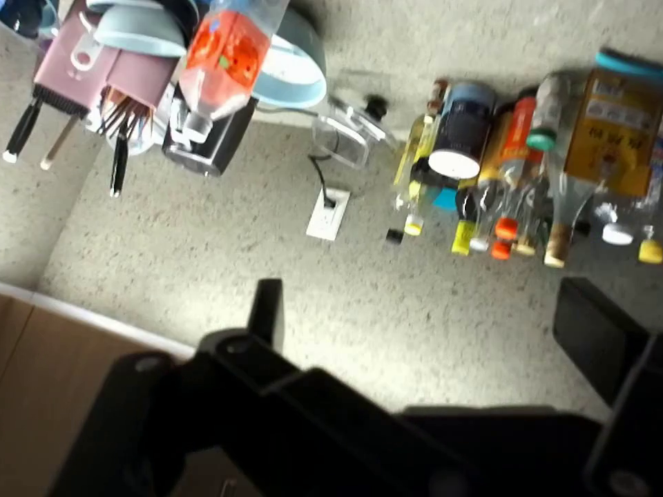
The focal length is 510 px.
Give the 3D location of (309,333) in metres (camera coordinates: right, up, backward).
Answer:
(-0.049, -0.188, -1.119)

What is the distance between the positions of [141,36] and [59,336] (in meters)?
0.524

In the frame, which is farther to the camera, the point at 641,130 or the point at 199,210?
the point at 199,210

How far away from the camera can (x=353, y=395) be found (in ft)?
0.300

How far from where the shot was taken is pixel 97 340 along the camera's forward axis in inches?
33.89

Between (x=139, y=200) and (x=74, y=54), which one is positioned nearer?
(x=74, y=54)

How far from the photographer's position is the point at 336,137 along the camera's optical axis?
95.7 cm

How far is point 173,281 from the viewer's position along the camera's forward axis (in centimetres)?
125.9

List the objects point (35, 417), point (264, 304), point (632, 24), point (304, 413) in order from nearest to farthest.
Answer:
point (304, 413), point (264, 304), point (632, 24), point (35, 417)

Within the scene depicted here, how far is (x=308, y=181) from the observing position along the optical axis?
122.6 centimetres

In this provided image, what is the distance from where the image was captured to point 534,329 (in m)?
0.980

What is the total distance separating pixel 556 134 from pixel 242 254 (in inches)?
33.23

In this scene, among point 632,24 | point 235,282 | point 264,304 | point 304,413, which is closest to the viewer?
point 304,413

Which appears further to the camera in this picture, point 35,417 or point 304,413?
point 35,417

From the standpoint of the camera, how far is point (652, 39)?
455 millimetres

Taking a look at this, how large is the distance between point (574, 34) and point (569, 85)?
81mm

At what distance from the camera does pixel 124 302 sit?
1.274 meters

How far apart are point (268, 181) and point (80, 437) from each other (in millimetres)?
1198

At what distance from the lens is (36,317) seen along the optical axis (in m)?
0.909

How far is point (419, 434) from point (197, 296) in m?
1.201

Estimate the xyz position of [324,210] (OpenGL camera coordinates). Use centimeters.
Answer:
(-1.6, 8.8, -118.7)

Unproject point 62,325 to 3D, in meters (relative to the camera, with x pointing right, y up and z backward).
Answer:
(-0.474, -0.136, -0.889)

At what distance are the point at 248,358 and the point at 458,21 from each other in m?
0.514
